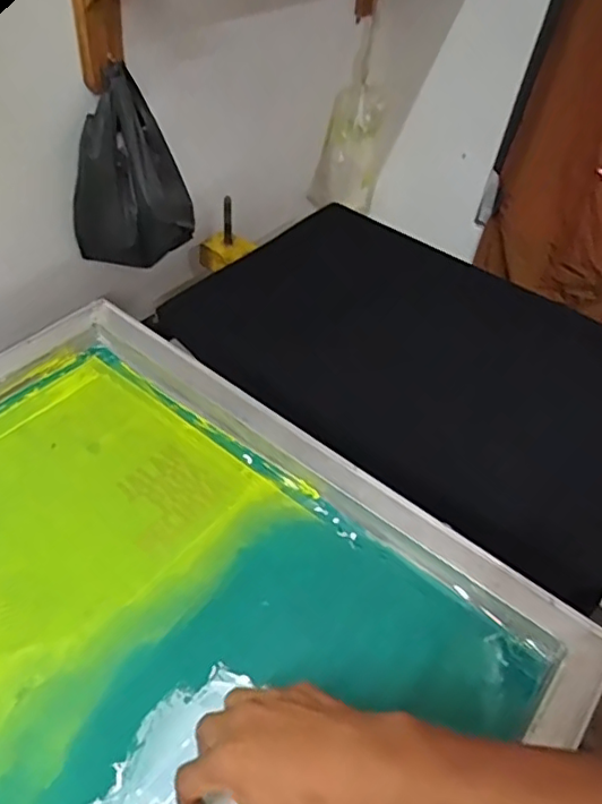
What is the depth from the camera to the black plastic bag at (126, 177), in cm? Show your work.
Opposite edges: (121, 60), (121, 265)
True span across the line of sight ≈ 26.6 cm
Apparent span = 265 − 60 = 205 px
Focal length ≈ 640 px
Depth = focal length × true span / apparent span = 640 × 26.6 / 205 = 83.0 cm
